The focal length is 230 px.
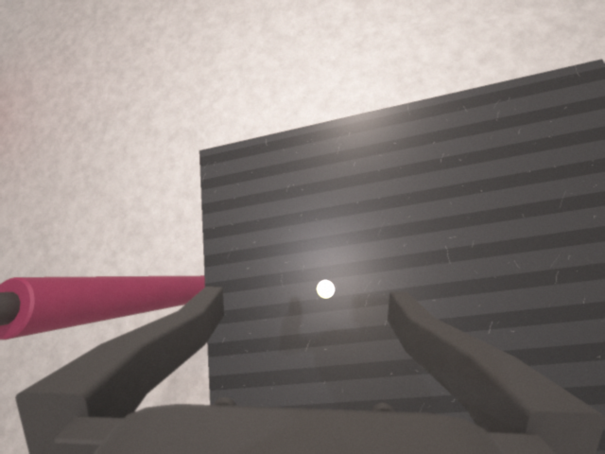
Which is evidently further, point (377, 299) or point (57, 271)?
point (57, 271)

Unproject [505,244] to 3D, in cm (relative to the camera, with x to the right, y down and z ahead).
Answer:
(23.7, 2.0, 27.4)

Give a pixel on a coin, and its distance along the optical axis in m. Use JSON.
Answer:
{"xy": [325, 288], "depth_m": 0.296}

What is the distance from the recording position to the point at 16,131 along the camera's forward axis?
159.8 cm

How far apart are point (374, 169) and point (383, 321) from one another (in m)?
0.193

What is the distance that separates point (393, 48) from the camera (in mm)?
1244

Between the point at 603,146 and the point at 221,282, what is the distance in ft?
1.639

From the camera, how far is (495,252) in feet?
0.900

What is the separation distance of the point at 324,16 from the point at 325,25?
6.2 cm

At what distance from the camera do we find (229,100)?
53.34 inches

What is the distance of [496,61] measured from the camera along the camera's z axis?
3.729 feet

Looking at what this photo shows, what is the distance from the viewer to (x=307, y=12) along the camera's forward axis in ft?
4.544

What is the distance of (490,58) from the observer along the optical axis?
3.759 ft

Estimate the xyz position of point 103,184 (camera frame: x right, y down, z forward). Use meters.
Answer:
(-1.176, -0.249, 1.387)

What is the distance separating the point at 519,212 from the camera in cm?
27.8

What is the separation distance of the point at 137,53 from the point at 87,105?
18.67 inches

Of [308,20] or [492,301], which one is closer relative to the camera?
[492,301]

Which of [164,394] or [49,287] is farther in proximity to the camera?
[164,394]
